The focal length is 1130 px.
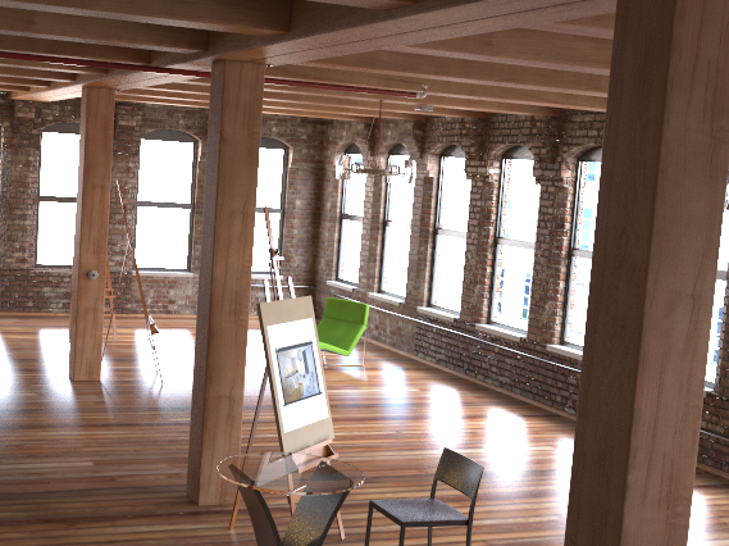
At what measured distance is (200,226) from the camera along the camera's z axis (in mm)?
17272

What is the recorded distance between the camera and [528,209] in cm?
1315

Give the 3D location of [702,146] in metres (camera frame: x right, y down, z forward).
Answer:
(1.09, -0.41, 3.76)

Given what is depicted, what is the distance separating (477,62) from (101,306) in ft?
17.4

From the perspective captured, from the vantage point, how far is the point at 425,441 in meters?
10.4

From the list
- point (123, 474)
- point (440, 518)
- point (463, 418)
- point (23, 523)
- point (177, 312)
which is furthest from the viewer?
point (177, 312)

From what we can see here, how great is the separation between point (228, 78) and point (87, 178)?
4.48 meters

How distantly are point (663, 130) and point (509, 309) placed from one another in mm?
9779

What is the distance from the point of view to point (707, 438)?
10215mm

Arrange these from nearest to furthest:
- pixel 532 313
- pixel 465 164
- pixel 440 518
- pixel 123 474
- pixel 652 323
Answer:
1. pixel 652 323
2. pixel 440 518
3. pixel 123 474
4. pixel 532 313
5. pixel 465 164

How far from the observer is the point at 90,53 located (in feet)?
28.3

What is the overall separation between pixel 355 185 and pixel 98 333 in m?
6.39

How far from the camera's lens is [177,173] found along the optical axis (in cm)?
1717

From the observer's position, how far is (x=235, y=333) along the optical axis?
782cm

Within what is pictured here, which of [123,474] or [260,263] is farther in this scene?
[260,263]

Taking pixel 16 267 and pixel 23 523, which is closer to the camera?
pixel 23 523

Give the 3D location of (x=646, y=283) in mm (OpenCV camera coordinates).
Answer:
(903, 36, 3728)

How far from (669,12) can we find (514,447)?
23.6ft

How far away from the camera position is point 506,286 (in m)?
13.5

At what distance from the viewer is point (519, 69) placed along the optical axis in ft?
28.1

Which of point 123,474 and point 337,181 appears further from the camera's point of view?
point 337,181

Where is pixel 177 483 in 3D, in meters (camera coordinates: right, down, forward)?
(-1.39, 1.57, 8.36)

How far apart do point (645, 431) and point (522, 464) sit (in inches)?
243
